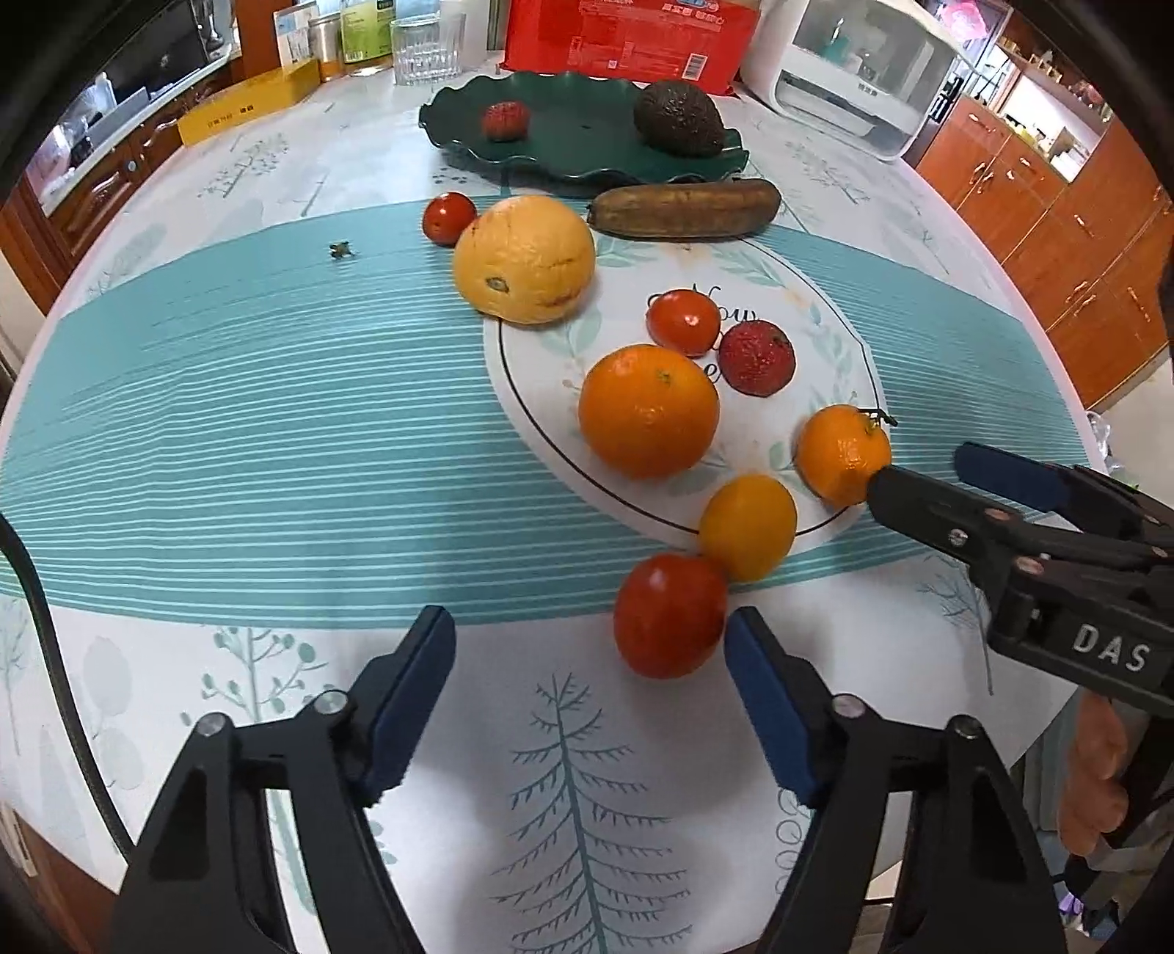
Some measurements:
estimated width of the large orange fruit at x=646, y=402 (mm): 45
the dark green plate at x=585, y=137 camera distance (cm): 25.0
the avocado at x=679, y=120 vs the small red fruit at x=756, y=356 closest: small red fruit
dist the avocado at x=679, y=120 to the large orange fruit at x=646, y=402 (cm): 25.1
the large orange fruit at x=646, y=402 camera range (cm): 13.1
